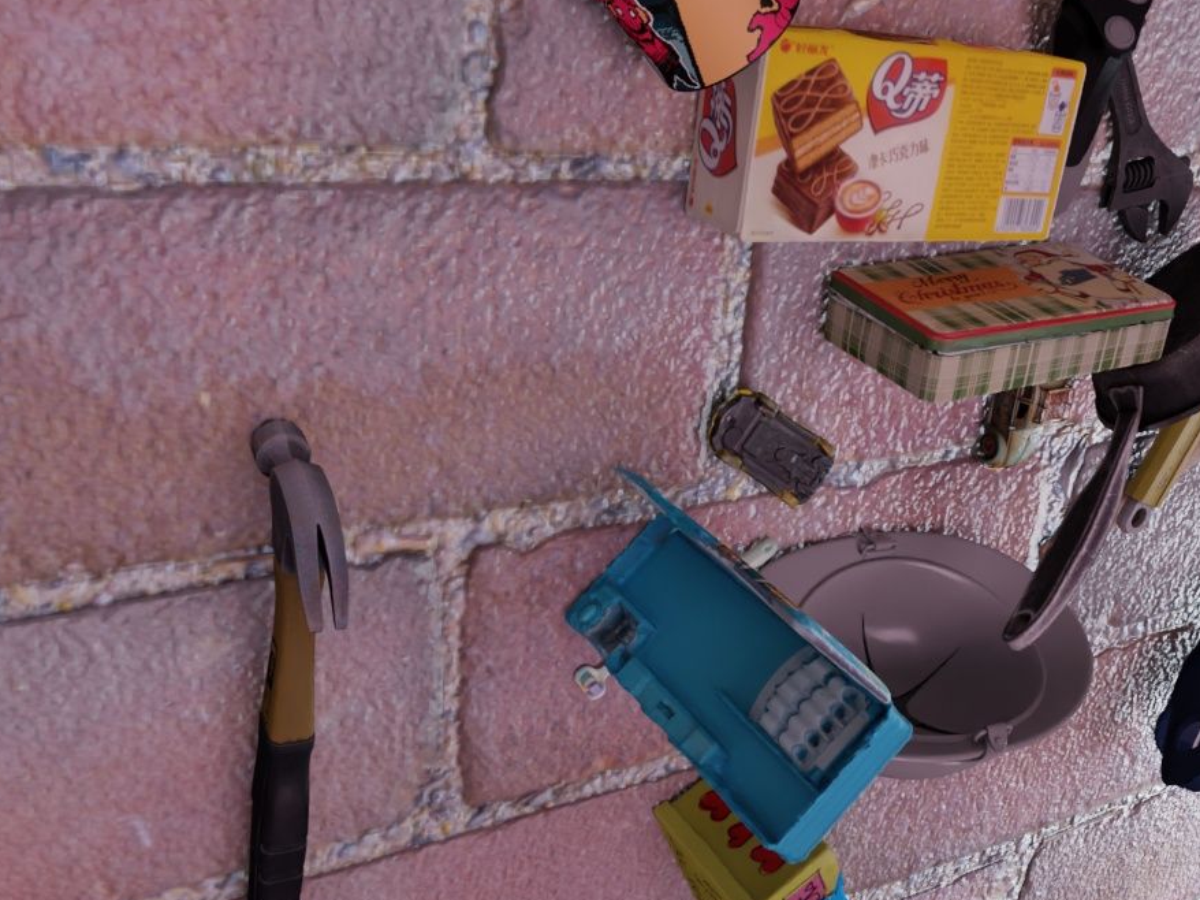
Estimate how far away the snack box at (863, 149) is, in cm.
71.3
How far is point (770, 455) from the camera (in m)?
0.758
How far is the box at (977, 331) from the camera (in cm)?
78.1
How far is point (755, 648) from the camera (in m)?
0.606
